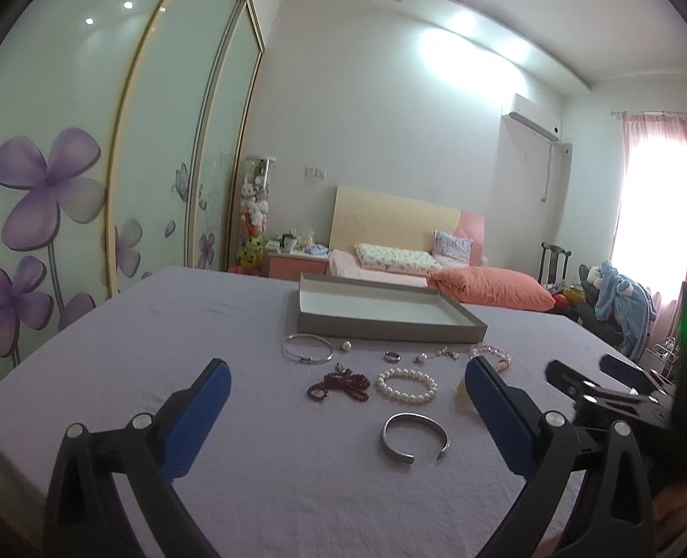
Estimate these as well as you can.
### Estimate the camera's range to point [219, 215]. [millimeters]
Estimated at 1993 mm.

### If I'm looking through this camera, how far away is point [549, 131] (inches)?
It's 88.4 in away.

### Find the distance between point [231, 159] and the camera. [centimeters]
Its depth is about 202.3 cm.

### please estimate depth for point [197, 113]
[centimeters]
About 122.3 cm from the camera.

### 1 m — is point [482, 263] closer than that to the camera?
no

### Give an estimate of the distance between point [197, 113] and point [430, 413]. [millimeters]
~1695 mm

